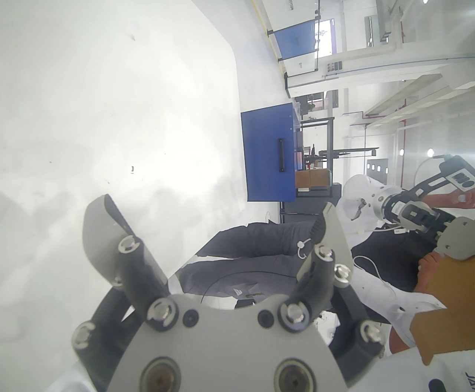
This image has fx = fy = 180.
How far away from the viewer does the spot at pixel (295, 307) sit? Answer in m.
0.061 m, roughly.
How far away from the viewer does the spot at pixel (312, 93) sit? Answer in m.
5.400 m, roughly.
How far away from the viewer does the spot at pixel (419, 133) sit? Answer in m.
4.995 m, roughly.
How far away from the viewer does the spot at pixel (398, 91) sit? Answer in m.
4.796 m, roughly.
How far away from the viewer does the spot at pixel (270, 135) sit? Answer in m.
0.725 m, roughly.
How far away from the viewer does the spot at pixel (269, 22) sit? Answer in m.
3.634 m, roughly.
